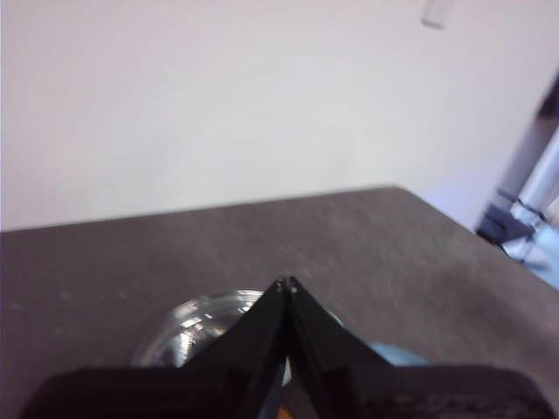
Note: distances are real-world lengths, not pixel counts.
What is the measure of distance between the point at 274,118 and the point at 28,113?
18.61 inches

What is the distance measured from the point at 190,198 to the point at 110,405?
0.88 metres

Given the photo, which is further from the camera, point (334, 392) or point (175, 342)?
point (175, 342)

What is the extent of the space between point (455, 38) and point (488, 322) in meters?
0.75

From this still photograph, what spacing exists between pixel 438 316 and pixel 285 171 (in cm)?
49.2

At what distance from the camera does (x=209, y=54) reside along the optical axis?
752 millimetres

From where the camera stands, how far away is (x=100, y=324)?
0.58 m

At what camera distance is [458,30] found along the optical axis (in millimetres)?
1063

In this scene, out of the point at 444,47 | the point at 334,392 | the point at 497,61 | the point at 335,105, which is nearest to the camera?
the point at 334,392

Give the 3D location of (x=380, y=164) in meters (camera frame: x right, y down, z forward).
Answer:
(0.283, -0.136, 1.188)

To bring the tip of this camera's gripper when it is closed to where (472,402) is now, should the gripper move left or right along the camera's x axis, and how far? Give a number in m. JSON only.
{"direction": "right", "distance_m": 0.024}

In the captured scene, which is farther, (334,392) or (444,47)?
(444,47)

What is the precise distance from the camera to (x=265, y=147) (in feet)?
3.07

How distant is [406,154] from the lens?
1225mm

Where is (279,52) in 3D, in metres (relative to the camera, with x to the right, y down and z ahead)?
(-0.014, -0.327, 0.826)

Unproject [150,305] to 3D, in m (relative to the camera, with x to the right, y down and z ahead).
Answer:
(-0.213, 0.150, 0.626)

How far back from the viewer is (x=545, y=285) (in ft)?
2.94

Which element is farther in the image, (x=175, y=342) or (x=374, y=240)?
(x=374, y=240)

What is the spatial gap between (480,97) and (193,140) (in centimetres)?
95.0

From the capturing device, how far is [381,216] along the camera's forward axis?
1022mm

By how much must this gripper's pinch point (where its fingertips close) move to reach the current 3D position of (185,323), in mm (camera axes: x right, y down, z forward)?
(-111, 99, 308)

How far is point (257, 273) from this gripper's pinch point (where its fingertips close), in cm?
61.7

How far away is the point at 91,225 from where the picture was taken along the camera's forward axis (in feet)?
2.51

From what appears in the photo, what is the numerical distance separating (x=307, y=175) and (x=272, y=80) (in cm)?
29.1

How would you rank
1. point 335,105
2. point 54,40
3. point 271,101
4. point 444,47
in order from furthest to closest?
point 444,47 > point 335,105 > point 271,101 > point 54,40

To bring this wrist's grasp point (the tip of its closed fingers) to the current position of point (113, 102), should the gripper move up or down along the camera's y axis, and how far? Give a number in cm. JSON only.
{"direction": "up", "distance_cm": 21.9}

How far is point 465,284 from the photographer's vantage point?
84.0 centimetres
